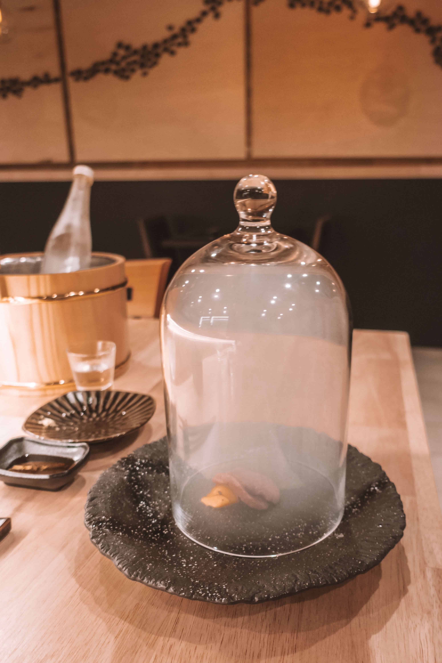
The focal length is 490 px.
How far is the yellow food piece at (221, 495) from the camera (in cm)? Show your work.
Endpoints: (201, 498), (238, 498)
Physical size: about 3.3 cm
Size in the image = 238 - 201 = 37 px
Distance from the camera = focal length * physical size / size in the image = 490 * 3.3 / 37 = 43.7 cm
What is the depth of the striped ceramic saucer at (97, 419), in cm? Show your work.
Endpoints: (26, 419), (152, 416)
Physical size: about 17.2 cm
Size in the image = sqrt((152 - 26)^2 + (419 - 416)^2) = 126 px
Distance from the camera = focal length * physical size / size in the image = 490 * 17.2 / 126 = 66.9 cm
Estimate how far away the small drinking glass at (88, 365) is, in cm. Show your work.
Endpoints: (91, 342), (90, 390)
Physical size: about 7.6 cm
Size in the image = sqrt((91 - 90)^2 + (390 - 342)^2) = 48 px
Distance from the camera = focal length * physical size / size in the image = 490 * 7.6 / 48 = 77.6 cm
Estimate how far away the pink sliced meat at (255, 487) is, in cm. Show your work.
Endpoints: (232, 475), (279, 494)
Physical size: about 4.5 cm
Size in the image = sqrt((279 - 232)^2 + (494 - 475)^2) = 51 px
Distance from the camera = focal length * physical size / size in the image = 490 * 4.5 / 51 = 43.2 cm
